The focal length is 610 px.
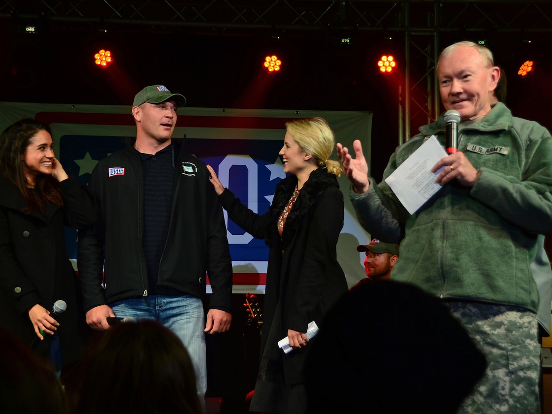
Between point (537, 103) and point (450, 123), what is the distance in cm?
525

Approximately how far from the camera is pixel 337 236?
10.8ft

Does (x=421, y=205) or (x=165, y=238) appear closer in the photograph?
(x=421, y=205)

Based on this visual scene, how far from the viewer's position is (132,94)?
20.5 ft

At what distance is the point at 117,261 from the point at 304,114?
3.48 meters

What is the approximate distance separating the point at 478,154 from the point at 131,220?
1892 mm

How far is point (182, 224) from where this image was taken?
331 cm

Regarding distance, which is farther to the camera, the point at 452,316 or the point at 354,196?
the point at 354,196

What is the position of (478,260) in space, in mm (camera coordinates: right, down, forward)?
(651, 171, 1965)

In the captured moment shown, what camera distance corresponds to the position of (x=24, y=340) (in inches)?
117

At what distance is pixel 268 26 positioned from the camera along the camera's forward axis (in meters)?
5.93

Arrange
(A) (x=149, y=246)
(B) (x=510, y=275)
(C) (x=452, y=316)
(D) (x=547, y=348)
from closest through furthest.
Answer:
(C) (x=452, y=316)
(B) (x=510, y=275)
(A) (x=149, y=246)
(D) (x=547, y=348)

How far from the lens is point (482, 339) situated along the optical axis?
74.9 inches

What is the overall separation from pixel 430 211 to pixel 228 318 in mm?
1624

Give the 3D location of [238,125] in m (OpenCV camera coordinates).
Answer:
(-0.38, -0.82, 6.10)

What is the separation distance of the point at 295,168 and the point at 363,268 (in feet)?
8.47

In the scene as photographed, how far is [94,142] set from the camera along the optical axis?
5.90 meters

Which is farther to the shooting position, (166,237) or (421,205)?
(166,237)

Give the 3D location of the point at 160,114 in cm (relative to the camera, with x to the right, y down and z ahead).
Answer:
(-68, -54, 354)

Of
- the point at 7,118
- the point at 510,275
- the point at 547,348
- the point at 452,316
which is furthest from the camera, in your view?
the point at 7,118

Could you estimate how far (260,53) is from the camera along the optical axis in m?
6.24

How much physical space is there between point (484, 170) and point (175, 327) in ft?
6.15

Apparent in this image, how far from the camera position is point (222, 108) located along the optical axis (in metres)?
6.28
